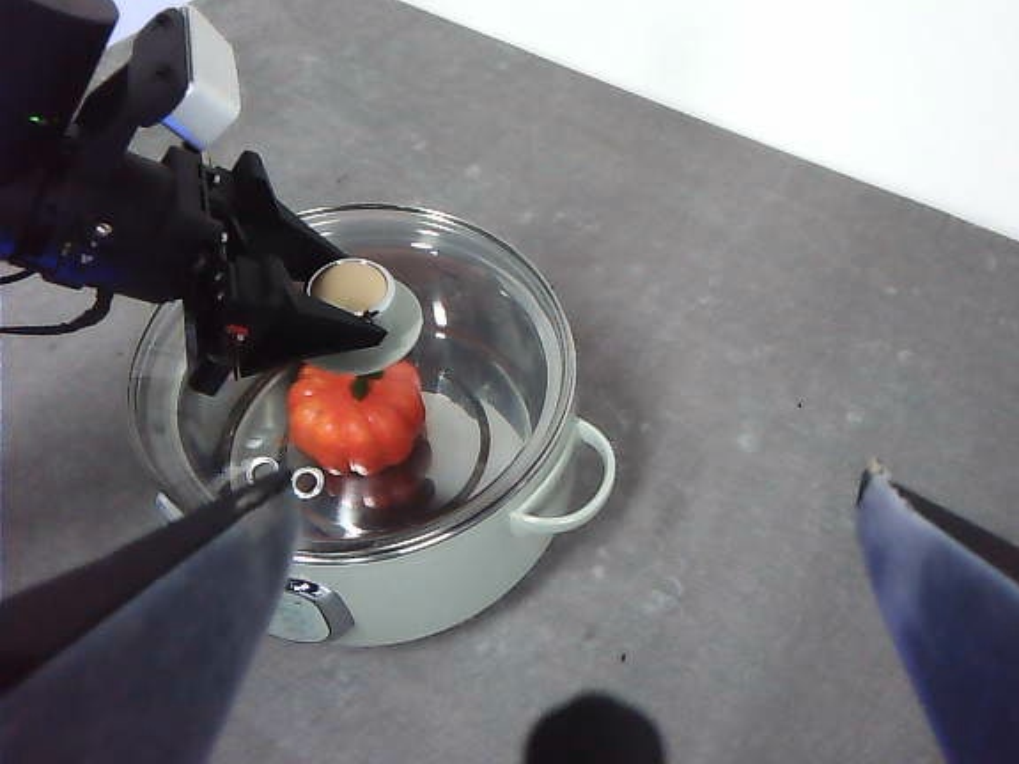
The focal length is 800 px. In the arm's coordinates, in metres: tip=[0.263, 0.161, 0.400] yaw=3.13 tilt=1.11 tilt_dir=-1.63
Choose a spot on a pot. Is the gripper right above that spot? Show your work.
Pot: at (445, 578)
Spot straight below the gripper: below the picture
Offset right in the picture ≈ -0.039 m
Offset up in the picture ≈ 0.116 m
Picture right, in the arm's axes = (cos(yaw), sin(yaw)) = (cos(3.13), sin(3.13)) = (-1.000, 0.012)
Picture up, in the arm's axes = (-sin(yaw), cos(yaw)) = (-0.012, -1.000)
Move = offset right × picture right + offset up × picture up = -0.039 × (-1.000, 0.012) + 0.116 × (-0.012, -1.000) = (0.038, -0.116) m
Target = tip + move = (0.263, 0.161) + (0.038, -0.116) = (0.301, 0.045) m
Distance to move = √(0.038² + (-0.116)²) = 0.122 m
Lined up (within 0.02 m)? 0.122 ≥ 0.02, so no
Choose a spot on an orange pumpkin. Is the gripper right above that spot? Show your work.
Orange pumpkin: at (357, 415)
Spot straight below the gripper: below the picture
Offset right in the picture ≈ -0.101 m
Offset up in the picture ≈ 0.205 m
Picture right, in the arm's axes = (cos(yaw), sin(yaw)) = (cos(3.13), sin(3.13)) = (-1.000, 0.012)
Picture up, in the arm's axes = (-sin(yaw), cos(yaw)) = (-0.012, -1.000)
Move = offset right × picture right + offset up × picture up = -0.101 × (-1.000, 0.012) + 0.205 × (-0.012, -1.000) = (0.099, -0.206) m
Target = tip + move = (0.263, 0.161) + (0.099, -0.206) = (0.362, -0.045) m
Distance to move = √(0.099² + (-0.206)²) = 0.229 m
Lined up (within 0.02 m)? 0.229 ≥ 0.02, so no
